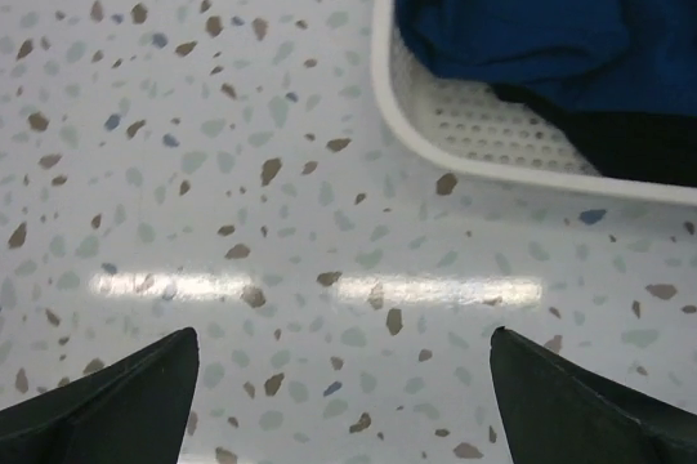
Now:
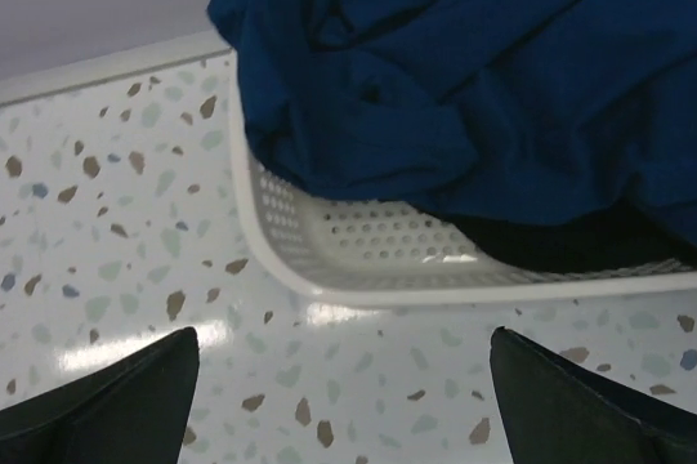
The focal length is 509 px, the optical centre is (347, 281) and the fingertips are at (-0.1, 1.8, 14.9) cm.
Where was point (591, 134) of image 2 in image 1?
out of view
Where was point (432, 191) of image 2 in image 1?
[568, 80]
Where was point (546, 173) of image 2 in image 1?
out of view
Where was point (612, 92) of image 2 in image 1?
out of view
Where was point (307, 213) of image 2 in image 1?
[419, 103]
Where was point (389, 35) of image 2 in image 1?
out of view
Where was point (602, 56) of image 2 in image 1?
out of view
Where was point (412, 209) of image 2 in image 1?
[526, 116]
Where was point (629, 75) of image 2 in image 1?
out of view
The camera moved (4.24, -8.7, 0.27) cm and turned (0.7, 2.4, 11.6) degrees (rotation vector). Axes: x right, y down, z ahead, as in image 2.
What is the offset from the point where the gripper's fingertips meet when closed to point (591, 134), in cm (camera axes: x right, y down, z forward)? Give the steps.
Match in image 1: out of view, so can't triangulate
Depth: about 24.9 cm
Right of the camera: about 12.1 cm
Down from the camera: about -7.2 cm
Offset = (right, down, depth) - fingertips = (12.1, -7.2, 24.9) - (-0.1, 1.8, 14.9) = (12.2, -9.0, 10.0) cm
Between the fingers? no
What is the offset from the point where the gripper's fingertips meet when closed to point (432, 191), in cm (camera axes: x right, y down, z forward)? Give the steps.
Match in image 1: (568, 80)
Lens distortion: small
Corrected for the turn = (568, 80) rotated by (-0.7, -2.4, -11.6) degrees = (499, 53)
Shift in y = 53 - 191 = -138 px
Pixels from centre = 53 - 281 = -228 px
Depth = (focal length * move down - pixels from centre * move ahead) / shift = (509 * (-8.7) - (-228) * 0.27) / (-138) = (-4428.3 - (-61.56)) / (-138) = -4366.74 / (-138) = 31.6 cm
Right of the camera = (x - centre x) * depth / focal length = (432 - 347) * 31.6 / 509 = 5.3 cm
Down from the camera = (y - centre y) * depth / focal length = (191 - 281) * 31.6 / 509 = -5.6 cm
Offset = (right, down, depth) - fingertips = (5.3, -5.6, 31.6) - (-0.1, 1.8, 14.9) = (5.4, -7.4, 16.7) cm
Between the fingers? no
